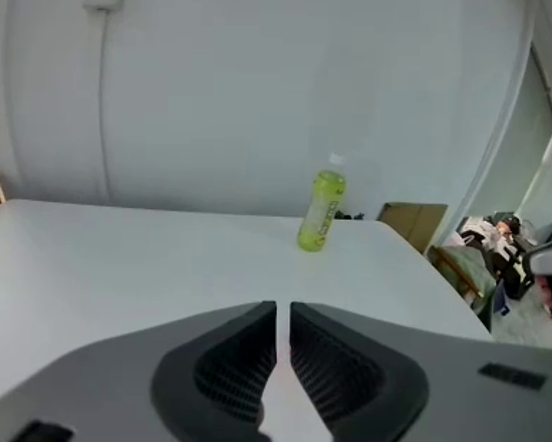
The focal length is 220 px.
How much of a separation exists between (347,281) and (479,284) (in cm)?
103.6

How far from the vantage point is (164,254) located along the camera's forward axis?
389mm

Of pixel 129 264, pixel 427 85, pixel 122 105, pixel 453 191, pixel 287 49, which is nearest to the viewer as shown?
pixel 129 264

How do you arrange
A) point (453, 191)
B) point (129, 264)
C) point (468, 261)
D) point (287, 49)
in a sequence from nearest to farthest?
point (129, 264) → point (287, 49) → point (468, 261) → point (453, 191)

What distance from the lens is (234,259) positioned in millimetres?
422

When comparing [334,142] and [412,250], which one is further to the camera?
[334,142]

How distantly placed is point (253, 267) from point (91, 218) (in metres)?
0.386

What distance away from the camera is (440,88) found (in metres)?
0.645

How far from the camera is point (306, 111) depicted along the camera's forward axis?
55.8 centimetres

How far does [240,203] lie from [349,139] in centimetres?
41.0

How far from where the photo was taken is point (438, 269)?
1060mm

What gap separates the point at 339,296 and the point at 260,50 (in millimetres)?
576

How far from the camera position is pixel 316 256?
0.473 meters

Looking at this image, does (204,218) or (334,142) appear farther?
(334,142)

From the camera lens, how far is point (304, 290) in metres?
0.391

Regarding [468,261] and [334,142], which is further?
[468,261]

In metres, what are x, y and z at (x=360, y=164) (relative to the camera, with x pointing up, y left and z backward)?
(0.203, -0.306, -0.731)

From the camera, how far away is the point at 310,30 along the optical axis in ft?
1.401

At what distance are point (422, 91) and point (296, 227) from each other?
710 millimetres

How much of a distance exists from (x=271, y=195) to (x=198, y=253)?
0.339m

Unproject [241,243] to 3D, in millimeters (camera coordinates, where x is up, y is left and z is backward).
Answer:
(-48, 74, -462)

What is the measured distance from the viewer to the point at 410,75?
1.894 ft

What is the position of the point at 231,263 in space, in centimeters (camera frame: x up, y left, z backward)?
(-8.2, 8.5, -41.0)
